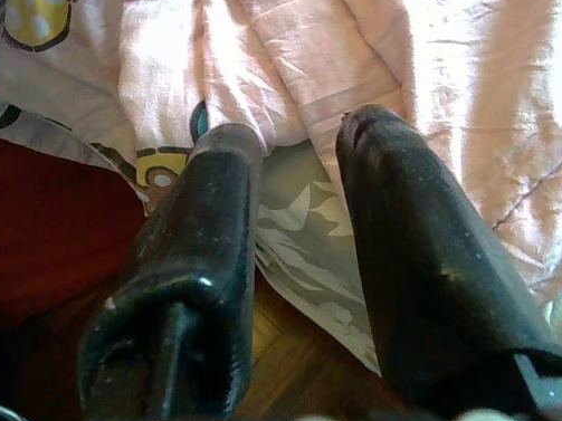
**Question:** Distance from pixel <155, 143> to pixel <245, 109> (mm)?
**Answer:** 49 millimeters

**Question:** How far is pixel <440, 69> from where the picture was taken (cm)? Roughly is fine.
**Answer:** 20 centimeters

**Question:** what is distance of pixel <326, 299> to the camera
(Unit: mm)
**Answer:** 351 millimeters

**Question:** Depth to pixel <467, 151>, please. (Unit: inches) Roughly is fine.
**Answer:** 8 inches

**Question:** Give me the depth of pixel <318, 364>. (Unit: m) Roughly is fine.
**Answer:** 0.59 meters

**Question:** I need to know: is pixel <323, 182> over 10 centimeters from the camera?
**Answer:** Yes

